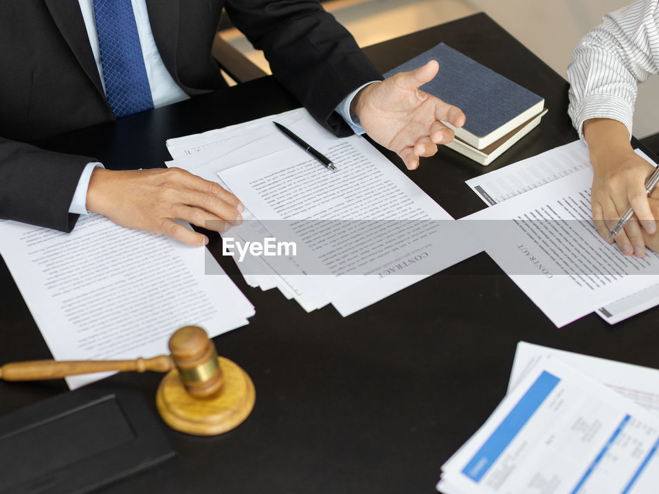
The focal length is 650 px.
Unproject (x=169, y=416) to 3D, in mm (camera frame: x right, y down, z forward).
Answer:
(-209, 221, 844)

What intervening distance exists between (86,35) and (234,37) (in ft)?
7.29

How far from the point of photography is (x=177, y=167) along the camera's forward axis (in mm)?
1154

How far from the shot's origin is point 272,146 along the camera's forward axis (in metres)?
1.29

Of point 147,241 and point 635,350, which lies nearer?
point 635,350

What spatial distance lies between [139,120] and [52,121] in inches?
10.8

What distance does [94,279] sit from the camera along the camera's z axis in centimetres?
102

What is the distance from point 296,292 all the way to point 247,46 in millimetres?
2689

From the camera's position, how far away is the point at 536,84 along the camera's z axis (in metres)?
1.44

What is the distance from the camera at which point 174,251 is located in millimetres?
1075

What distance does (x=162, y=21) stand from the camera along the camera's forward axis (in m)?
1.47

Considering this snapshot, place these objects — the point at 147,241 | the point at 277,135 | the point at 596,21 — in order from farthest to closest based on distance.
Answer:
1. the point at 596,21
2. the point at 277,135
3. the point at 147,241

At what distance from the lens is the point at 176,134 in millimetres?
1318

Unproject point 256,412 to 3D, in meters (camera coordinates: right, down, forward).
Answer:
(-0.10, 0.22, 0.87)

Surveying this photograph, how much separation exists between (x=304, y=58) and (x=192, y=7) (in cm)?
30

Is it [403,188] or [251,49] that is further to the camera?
[251,49]

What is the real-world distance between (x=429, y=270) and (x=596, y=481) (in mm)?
400

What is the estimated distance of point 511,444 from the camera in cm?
81

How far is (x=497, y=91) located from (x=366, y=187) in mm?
392

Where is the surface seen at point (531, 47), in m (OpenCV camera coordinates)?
(1.06, -1.05, 3.39)

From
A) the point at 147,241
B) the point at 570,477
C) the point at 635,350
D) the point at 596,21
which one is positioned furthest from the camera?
the point at 596,21

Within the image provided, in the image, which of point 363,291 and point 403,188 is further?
point 403,188

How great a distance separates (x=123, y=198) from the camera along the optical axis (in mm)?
1114
